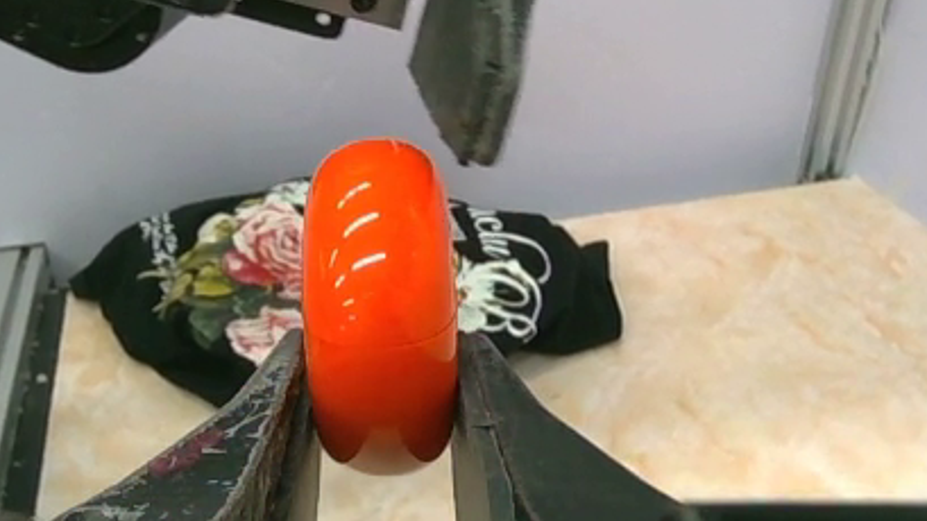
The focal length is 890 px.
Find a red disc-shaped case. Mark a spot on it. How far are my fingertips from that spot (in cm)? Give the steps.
Where the fingertips would meet: at (399, 350), depth ≈ 14.9 cm
Red disc-shaped case: at (379, 284), depth ≈ 11.0 cm
Ahead = object depth - fingertip depth = 11.0 - 14.9 = -3.9 cm
Right of the fingertips ≈ -0.1 cm
Down from the fingertips ≈ -1.3 cm
Straight-line distance = √(ahead² + right² + down²) = √((-3.9)² + (-0.1)² + (-1.3)²) = 4.1 cm
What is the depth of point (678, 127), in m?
0.83
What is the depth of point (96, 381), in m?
0.59
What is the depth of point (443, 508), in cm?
49.3
